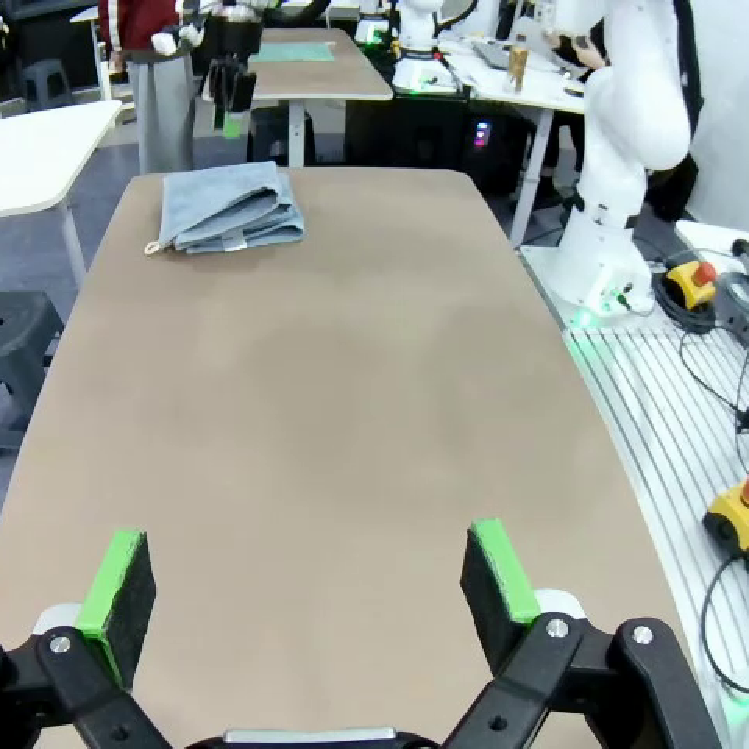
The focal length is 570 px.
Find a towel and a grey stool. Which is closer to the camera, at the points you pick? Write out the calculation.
Towel: pixel (220, 209), depth ≈ 76.5 cm
Grey stool: pixel (2, 339), depth ≈ 131.2 cm
Compare the depths: 76.5 < 131.2
Closer to the camera: towel
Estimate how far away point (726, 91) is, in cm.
219.9
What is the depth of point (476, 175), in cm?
278.4
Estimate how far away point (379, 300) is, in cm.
67.8
